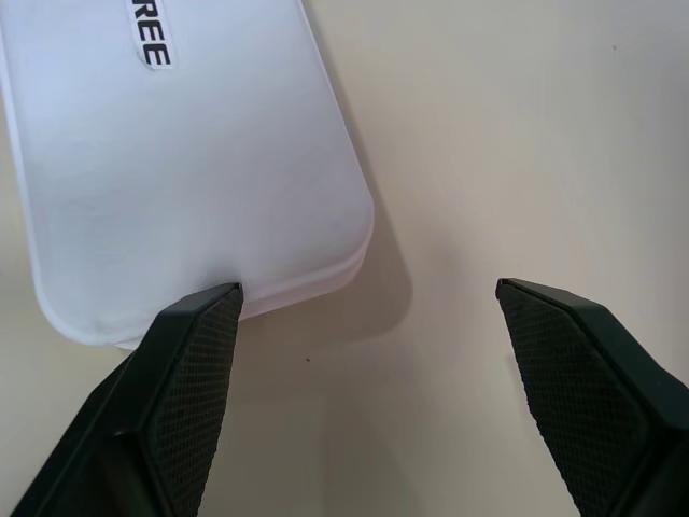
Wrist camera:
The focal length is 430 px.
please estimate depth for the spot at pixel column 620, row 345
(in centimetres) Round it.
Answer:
7 cm
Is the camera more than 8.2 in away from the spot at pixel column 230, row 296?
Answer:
No
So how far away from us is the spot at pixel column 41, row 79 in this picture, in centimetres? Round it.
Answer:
11 cm
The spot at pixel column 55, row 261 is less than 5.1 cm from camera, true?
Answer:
No
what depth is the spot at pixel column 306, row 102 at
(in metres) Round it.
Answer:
0.11 m
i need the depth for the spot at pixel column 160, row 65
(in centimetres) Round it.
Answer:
11 cm
